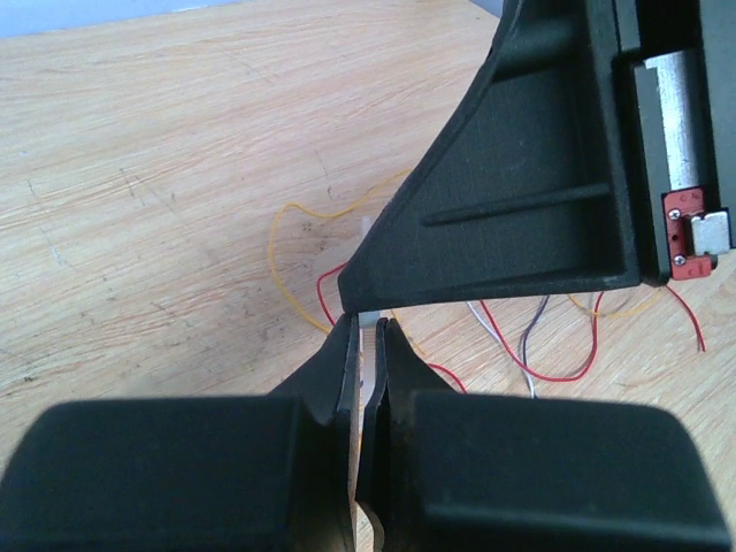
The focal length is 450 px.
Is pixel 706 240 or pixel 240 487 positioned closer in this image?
pixel 240 487

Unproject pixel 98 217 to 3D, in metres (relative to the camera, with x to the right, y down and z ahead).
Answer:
(-0.188, -0.041, 0.311)

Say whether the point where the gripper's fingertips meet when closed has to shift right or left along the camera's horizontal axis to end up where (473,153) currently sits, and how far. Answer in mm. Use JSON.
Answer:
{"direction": "right", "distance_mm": 35}

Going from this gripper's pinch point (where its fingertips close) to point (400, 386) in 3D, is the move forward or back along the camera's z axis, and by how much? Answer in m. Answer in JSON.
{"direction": "back", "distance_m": 0.064}

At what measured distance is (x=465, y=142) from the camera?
123 millimetres

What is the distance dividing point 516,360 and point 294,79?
13.54 inches

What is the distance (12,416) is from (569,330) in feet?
1.10

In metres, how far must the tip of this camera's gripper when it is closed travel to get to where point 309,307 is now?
0.15

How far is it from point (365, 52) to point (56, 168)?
1.099 ft

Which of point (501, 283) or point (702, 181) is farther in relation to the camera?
point (501, 283)

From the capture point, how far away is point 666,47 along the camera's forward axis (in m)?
0.10

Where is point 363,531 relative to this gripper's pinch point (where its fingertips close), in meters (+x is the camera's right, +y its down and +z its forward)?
(0.004, 0.106, 0.068)

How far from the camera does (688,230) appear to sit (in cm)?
9.5

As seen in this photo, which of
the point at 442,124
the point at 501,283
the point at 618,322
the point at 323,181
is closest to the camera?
the point at 501,283

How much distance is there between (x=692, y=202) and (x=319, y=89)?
1.343 ft

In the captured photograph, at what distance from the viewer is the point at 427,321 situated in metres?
0.30

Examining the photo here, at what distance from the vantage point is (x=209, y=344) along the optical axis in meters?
0.27

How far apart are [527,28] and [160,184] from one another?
0.992 ft

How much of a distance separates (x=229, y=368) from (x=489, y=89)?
20.8 cm

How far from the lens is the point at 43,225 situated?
0.30 metres

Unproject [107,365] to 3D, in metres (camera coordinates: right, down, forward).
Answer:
(-0.146, 0.049, 0.250)

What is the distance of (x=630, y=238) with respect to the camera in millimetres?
106

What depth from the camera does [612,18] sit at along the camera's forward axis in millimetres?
99

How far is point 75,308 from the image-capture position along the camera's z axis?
0.878 ft

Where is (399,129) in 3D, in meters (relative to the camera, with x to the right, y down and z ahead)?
(0.029, -0.140, 0.426)

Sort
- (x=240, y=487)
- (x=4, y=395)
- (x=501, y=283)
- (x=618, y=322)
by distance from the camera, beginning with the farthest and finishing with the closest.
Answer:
(x=618, y=322), (x=4, y=395), (x=501, y=283), (x=240, y=487)

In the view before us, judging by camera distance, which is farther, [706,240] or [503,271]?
[503,271]
